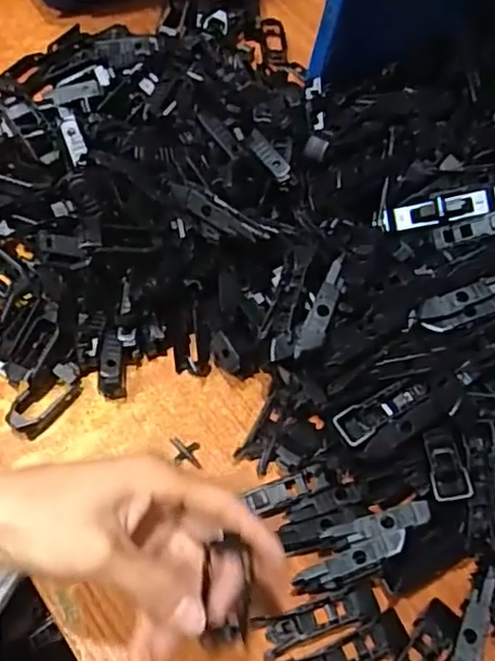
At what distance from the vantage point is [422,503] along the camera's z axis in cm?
36.0

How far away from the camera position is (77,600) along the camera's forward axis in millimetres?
341

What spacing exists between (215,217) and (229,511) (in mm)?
188

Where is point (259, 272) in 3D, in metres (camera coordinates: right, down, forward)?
(0.008, -0.039, 0.425)

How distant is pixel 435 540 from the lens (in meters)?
0.364

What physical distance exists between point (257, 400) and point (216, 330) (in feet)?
0.177

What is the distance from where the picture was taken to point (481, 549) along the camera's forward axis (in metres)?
0.372

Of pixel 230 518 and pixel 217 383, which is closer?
pixel 230 518

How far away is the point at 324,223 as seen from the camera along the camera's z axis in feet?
1.366

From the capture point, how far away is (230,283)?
0.403m

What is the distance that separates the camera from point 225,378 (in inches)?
16.41

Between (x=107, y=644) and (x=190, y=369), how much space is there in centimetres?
16.5

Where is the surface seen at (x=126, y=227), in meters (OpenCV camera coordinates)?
(-0.076, -0.064, 0.398)

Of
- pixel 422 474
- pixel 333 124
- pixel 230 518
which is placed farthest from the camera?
pixel 333 124

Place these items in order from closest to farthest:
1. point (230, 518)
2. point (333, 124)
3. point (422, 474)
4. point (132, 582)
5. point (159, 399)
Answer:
point (132, 582) < point (230, 518) < point (422, 474) < point (159, 399) < point (333, 124)

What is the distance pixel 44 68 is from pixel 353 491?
38.5cm

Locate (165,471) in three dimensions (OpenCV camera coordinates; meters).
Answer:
(-0.036, 0.062, 0.283)

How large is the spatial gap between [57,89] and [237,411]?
0.896 feet

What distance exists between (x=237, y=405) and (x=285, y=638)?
0.449ft

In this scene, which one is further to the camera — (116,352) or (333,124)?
(333,124)

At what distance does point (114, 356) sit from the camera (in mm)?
388

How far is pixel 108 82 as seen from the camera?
0.475m
